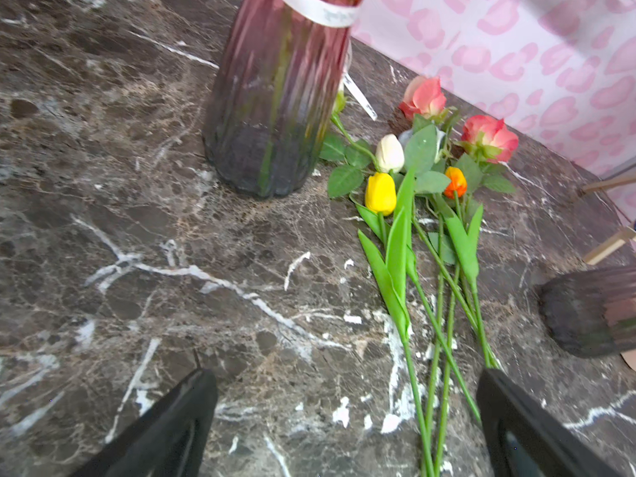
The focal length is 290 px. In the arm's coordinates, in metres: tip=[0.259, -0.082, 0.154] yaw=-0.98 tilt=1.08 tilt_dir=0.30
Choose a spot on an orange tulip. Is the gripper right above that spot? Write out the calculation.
Orange tulip: pixel (458, 186)
Going straight down, the gripper lands at: (251, 394)
Gap right in the image ≈ 0.218 m
Gap up in the image ≈ 0.219 m
Image right, in the arm's axes = (cos(yaw), sin(yaw)) = (cos(-0.98), sin(-0.98)) = (0.557, -0.830)
Image up, in the arm's axes = (-sin(yaw), cos(yaw)) = (0.830, 0.557)
Move = gap right × image right + gap up × image up = 0.218 × (0.557, -0.830) + 0.219 × (0.830, 0.557) = (0.303, -0.059) m
Target = tip + move = (0.259, -0.082) + (0.303, -0.059) = (0.562, -0.141) m
Distance to move = √(0.303² + (-0.059)²) = 0.309 m
Lined up (within 0.02 m)? 0.309 ≥ 0.02, so no
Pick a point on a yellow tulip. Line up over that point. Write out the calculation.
Yellow tulip: pixel (379, 198)
Going straight down, the gripper lands at: (251, 394)
Gap right in the image ≈ 0.100 m
Gap up in the image ≈ 0.170 m
Image right, in the arm's axes = (cos(yaw), sin(yaw)) = (cos(-0.98), sin(-0.98)) = (0.557, -0.830)
Image up, in the arm's axes = (-sin(yaw), cos(yaw)) = (0.830, 0.557)
Move = gap right × image right + gap up × image up = 0.100 × (0.557, -0.830) + 0.170 × (0.830, 0.557) = (0.197, 0.012) m
Target = tip + move = (0.259, -0.082) + (0.197, 0.012) = (0.456, -0.070) m
Distance to move = √(0.197² + 0.012²) = 0.197 m
Lined up already (within 0.02 m)? 0.197 ≥ 0.02, so no
